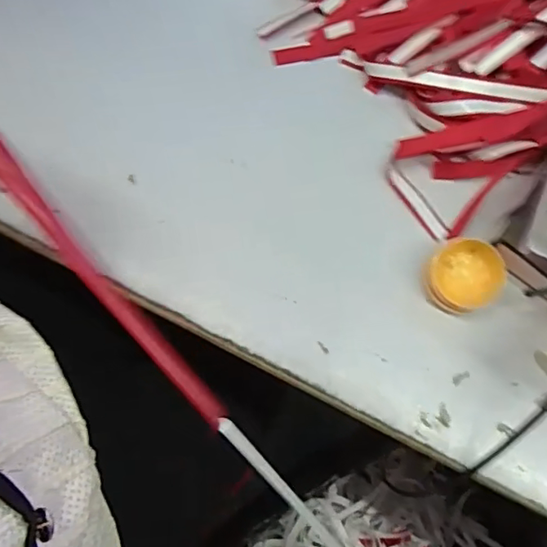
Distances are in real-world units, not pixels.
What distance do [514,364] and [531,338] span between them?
0.080 ft

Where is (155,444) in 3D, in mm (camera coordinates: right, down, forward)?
(-136, 197, 631)

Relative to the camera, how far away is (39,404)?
36.1cm

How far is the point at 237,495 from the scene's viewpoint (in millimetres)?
645

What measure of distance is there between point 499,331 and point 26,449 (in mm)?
340

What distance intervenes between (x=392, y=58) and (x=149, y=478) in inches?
20.09

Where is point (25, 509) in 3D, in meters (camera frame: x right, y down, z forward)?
(-0.127, 0.121, 0.280)

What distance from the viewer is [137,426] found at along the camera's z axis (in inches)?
24.58

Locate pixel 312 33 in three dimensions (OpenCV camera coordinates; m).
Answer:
(0.034, -0.213, 0.492)

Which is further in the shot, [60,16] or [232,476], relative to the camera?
[232,476]

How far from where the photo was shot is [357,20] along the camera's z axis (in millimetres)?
489

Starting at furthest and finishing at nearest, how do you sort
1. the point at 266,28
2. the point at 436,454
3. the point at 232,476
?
the point at 232,476
the point at 266,28
the point at 436,454

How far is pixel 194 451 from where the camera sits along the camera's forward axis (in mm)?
637

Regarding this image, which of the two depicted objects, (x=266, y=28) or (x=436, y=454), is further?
(x=266, y=28)

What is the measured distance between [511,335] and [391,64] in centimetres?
24.3

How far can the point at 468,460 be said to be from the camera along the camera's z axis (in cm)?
39.7

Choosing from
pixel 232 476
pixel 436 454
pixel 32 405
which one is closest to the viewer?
pixel 32 405

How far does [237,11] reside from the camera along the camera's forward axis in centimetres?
49.2

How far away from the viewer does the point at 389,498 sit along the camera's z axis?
0.798 meters

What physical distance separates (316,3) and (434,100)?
14.1 cm

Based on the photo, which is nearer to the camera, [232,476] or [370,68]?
[370,68]

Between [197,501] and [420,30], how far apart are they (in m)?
0.546

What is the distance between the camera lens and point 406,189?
456mm
